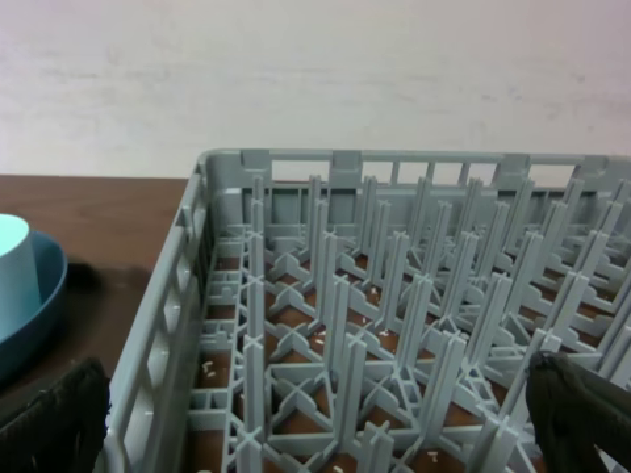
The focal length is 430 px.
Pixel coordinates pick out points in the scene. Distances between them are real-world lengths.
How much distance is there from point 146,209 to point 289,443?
36.7cm

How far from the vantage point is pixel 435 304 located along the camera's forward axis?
38.4cm

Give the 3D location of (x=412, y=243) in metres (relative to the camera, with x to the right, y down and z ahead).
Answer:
(0.098, 0.007, 0.438)

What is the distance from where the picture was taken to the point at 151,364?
21.5cm

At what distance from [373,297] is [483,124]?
33.5 centimetres

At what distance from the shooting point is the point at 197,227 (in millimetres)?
344

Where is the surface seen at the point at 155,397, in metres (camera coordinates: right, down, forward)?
(-0.080, 0.081, 0.212)

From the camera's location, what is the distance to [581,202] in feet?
1.543

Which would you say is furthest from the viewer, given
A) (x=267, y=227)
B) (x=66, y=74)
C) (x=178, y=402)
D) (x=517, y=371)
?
(x=66, y=74)

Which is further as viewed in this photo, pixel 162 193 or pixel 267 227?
pixel 162 193

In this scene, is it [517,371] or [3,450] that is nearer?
[3,450]

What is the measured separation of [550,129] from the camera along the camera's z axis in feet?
1.946

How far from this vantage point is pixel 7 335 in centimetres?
29.5

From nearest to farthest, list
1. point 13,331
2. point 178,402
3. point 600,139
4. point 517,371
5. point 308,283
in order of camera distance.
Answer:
point 178,402
point 13,331
point 517,371
point 308,283
point 600,139

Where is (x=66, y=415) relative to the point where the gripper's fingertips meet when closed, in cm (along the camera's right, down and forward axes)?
(-4.5, -0.1, -1.6)

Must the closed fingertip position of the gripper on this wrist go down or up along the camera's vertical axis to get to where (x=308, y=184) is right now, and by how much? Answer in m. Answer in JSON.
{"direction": "up", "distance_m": 0.088}

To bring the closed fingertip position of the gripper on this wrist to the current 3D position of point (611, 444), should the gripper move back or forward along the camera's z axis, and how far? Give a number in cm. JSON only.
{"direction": "back", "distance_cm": 2.4}

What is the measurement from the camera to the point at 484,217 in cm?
45.0

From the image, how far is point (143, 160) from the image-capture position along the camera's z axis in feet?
1.927

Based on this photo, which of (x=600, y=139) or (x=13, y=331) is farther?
(x=600, y=139)

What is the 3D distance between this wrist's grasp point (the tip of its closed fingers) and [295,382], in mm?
212

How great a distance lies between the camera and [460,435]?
263mm

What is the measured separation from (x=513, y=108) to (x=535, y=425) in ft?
1.873

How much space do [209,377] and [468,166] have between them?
12.80 inches

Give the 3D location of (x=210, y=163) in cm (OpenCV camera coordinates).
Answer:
(-10.2, -7.1, 41.4)

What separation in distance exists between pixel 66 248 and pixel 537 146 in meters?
0.613

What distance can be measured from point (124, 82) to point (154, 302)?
0.419m
